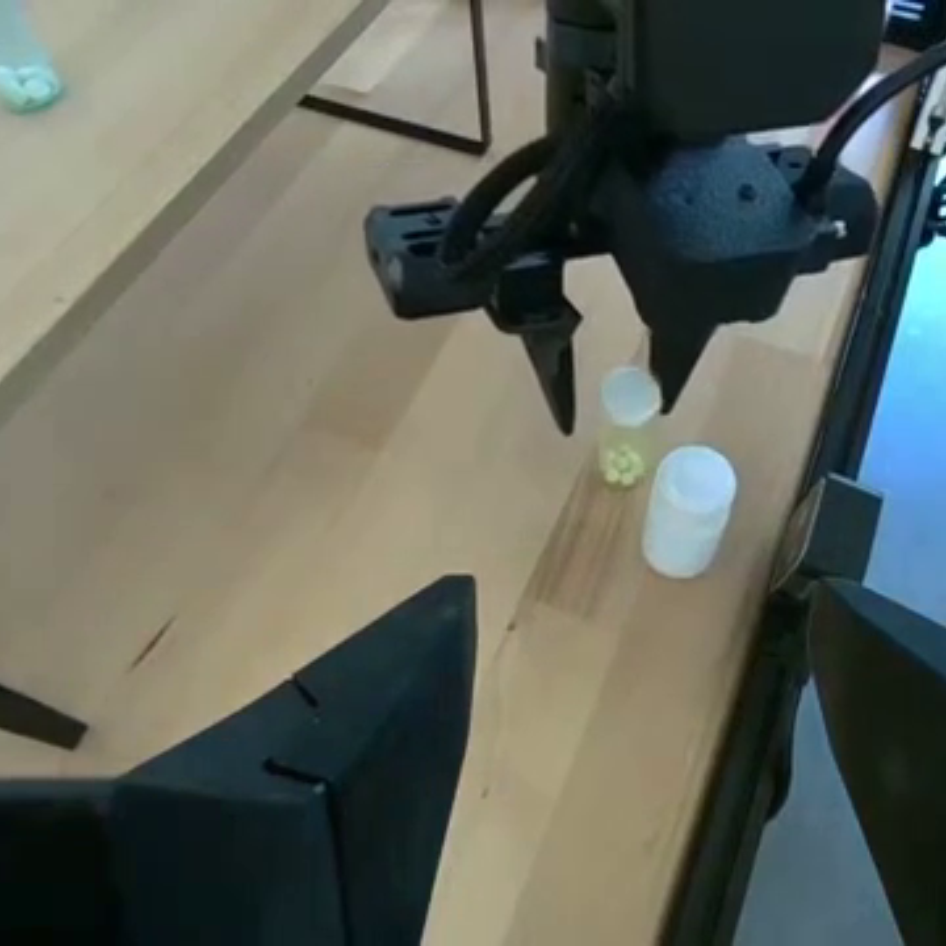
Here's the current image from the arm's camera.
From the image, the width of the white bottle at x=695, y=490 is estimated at 31 mm.
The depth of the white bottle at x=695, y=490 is 330 mm.
